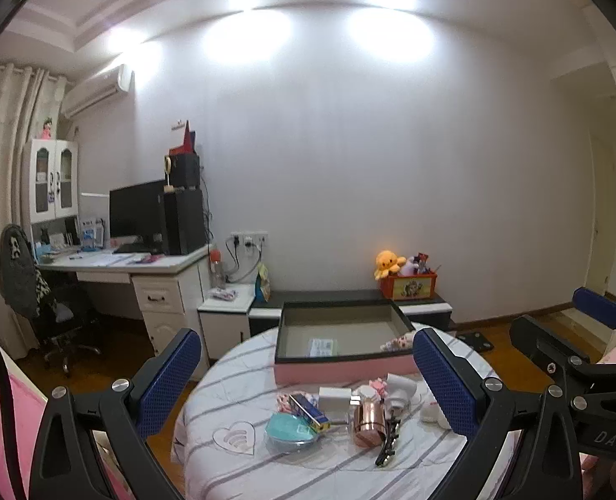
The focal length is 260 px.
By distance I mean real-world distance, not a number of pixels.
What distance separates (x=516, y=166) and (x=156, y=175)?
271.5 cm

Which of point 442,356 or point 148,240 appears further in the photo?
point 148,240

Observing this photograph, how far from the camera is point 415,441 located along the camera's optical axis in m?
0.255

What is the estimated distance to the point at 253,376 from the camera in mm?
416

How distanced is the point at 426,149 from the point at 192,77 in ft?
5.570

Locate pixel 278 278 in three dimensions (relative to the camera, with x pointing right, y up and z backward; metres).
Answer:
(-0.194, -0.182, -1.653)

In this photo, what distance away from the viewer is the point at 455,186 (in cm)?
150.3

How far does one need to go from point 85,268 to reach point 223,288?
0.931 meters

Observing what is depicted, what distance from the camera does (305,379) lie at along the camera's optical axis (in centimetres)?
40.2

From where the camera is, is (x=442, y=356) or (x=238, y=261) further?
(x=238, y=261)

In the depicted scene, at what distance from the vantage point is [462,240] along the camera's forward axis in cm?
157.4

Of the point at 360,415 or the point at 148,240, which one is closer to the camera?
the point at 360,415

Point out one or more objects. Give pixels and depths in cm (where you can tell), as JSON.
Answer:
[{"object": "teal case", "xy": [289, 431], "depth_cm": 26.5}, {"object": "white charger", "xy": [335, 398], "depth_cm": 33.1}, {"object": "chair", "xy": [39, 298]}, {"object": "striped cloth", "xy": [268, 477]}, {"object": "small card", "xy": [322, 347], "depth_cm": 46.0}, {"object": "orange toy bin", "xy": [412, 283], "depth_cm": 142.2}]

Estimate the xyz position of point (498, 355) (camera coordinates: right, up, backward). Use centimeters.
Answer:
(132.8, -72.0, -130.1)

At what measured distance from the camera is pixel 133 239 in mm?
1556

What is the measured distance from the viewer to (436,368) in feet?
0.272

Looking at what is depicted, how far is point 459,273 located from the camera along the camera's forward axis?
1.621 m

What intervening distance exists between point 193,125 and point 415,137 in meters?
1.478
